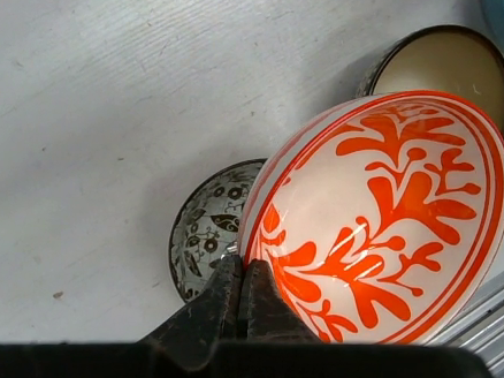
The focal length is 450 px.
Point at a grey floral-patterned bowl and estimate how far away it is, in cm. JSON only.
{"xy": [207, 220], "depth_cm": 31.4}
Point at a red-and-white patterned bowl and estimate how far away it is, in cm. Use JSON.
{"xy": [376, 216], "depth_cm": 20.3}
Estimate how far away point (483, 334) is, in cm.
43.6
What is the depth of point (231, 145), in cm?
31.9
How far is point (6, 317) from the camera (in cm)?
31.0
